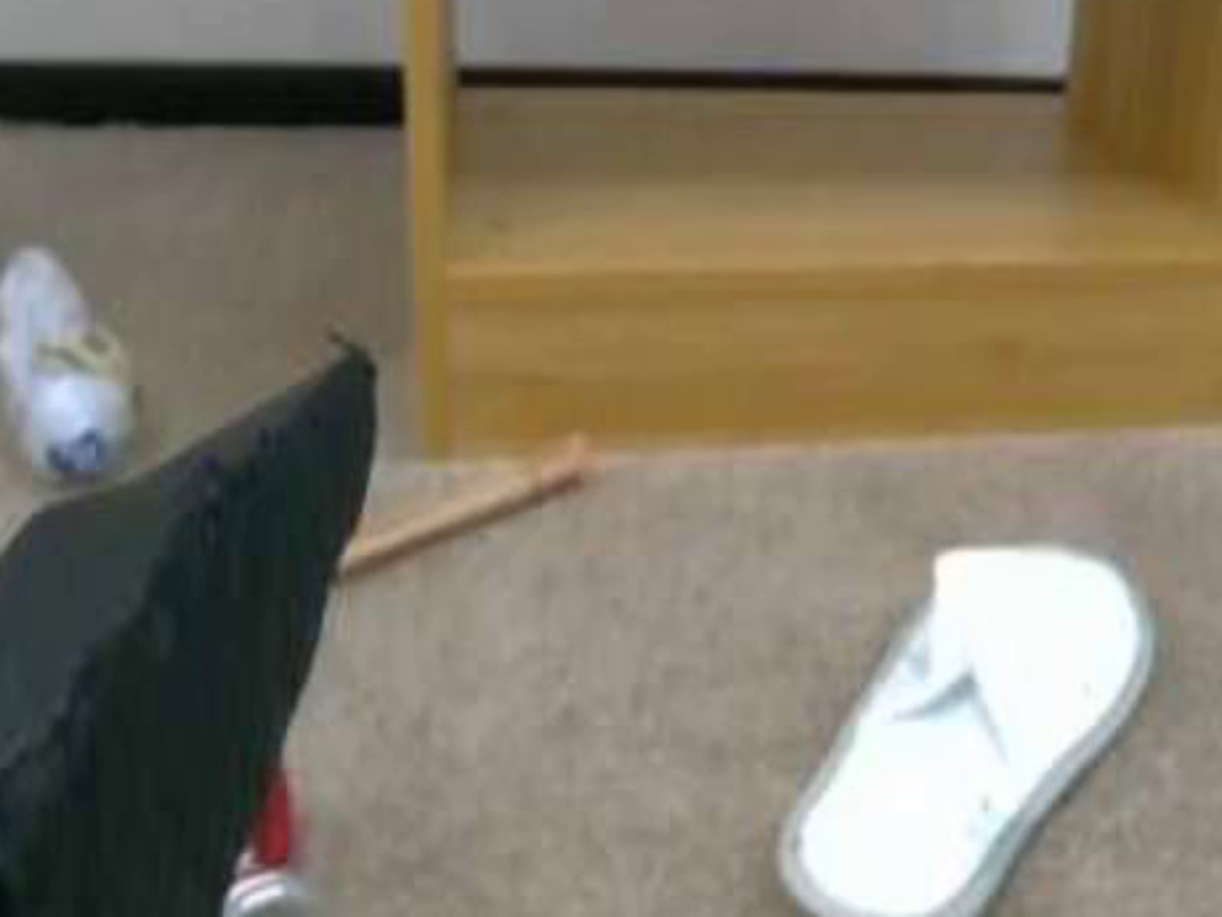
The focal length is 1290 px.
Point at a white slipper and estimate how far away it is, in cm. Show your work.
Position in the image: (1005, 689)
Edge pixels: (869, 687), (1061, 796)
Size in pixels = √((1061 - 869)² + (796 - 687)²) = 221 px
Actual size ≈ 9.0 cm
Depth = focal length · actual size / size in pixels = 1290 · 9.0 / 221 = 52.5 cm
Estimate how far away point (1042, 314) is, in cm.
81.9
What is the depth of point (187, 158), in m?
1.191
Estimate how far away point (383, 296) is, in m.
0.956
